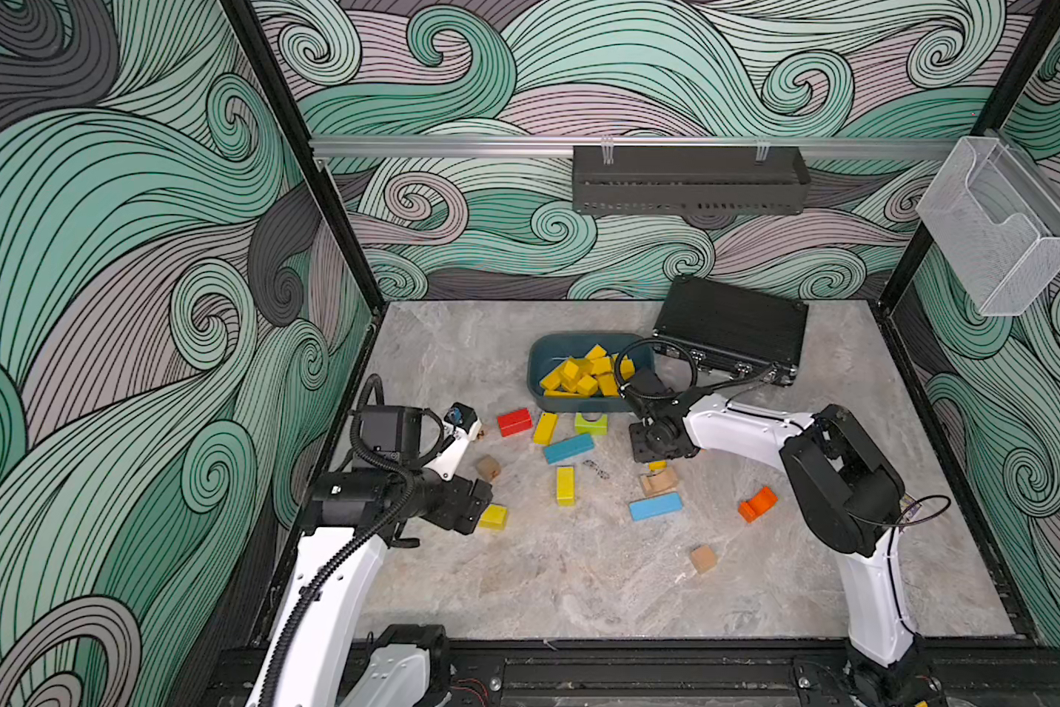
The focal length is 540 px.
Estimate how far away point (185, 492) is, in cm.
71.4
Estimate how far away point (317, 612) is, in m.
0.44
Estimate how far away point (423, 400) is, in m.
1.07
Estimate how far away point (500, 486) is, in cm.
95.0
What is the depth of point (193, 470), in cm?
72.8
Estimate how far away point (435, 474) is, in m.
0.66
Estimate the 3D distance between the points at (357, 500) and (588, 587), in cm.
45.9
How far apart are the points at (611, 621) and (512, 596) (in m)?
0.16
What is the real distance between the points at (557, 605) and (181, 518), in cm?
52.4
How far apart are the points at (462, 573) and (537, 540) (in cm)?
12.6
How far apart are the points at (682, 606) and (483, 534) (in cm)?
33.9
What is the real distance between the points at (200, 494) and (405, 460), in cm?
36.8
